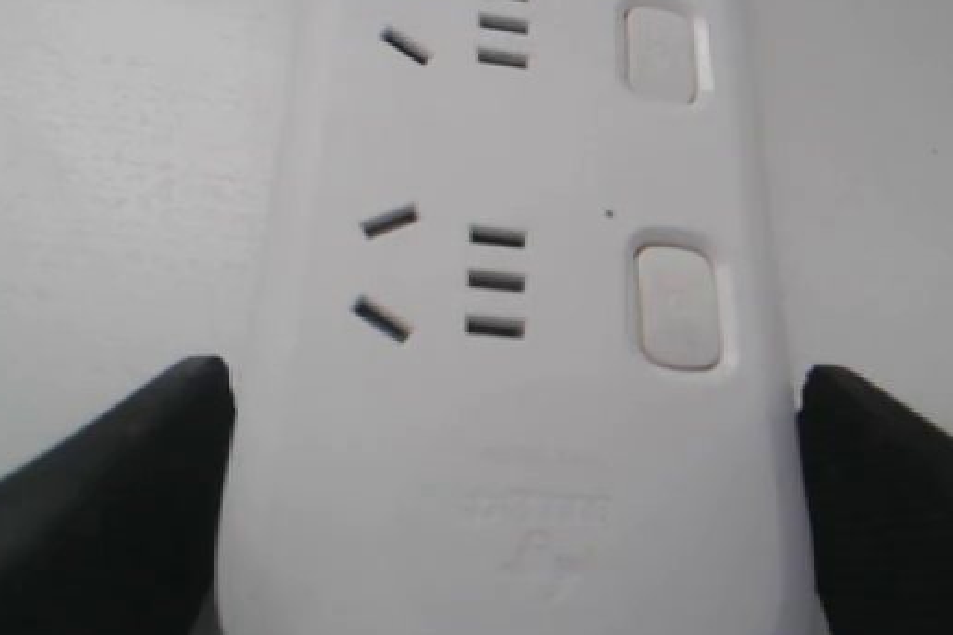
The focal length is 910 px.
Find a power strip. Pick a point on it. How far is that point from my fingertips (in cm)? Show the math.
Where the fingertips would meet: pixel (518, 476), depth ≈ 12.0 cm
Power strip: pixel (516, 486), depth ≈ 9.6 cm
Forward = object depth − fingertip depth = 9.6 − 12.0 = -2.4 cm
Right of the fingertips ≈ -0.1 cm
Down from the fingertips ≈ -0.5 cm
Straight-line distance = √(forward² + right² + down²) = √((-2.4)² + (-0.1)² + (-0.5)²) = 2.5 cm
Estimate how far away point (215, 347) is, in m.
0.120
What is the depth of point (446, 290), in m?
0.105
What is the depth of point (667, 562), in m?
0.096
